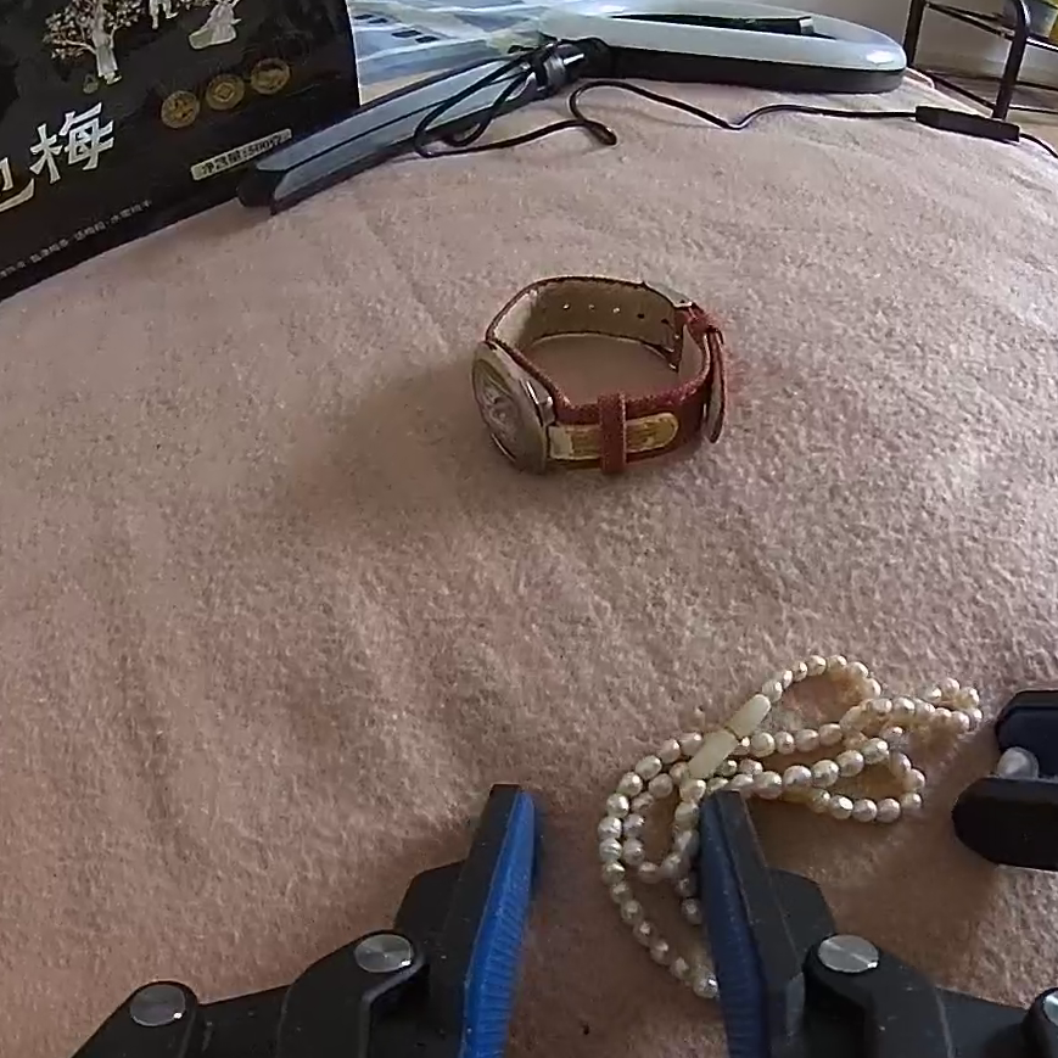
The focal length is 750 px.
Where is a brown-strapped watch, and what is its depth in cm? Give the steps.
Pixel: (535, 423)
Endpoints: (472, 374), (725, 374)
Size in pixels = 725 - 472 = 253 px
True size ≈ 5.6 cm
Distance = focal length * true size / size in pixels = 750 * 5.6 / 253 = 16.6 cm
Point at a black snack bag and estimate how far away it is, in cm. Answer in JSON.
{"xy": [89, 93], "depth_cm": 19.0}
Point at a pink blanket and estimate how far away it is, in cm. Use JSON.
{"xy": [183, 593], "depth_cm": 14.3}
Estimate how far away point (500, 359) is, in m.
0.155
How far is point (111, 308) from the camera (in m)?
0.214
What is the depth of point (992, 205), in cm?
26.8
